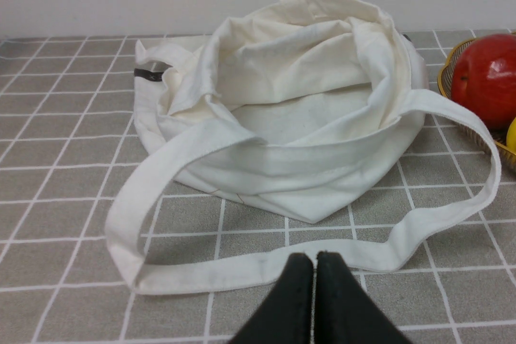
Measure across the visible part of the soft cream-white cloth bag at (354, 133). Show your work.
Real size: about 19.6 cm
Endpoints: (147, 157), (479, 119)
Size in pixels = sqrt((479 - 147)^2 + (157 - 119)^2) = 334 px
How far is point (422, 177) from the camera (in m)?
0.35
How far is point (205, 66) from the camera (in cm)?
32.4
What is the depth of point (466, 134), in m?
0.39
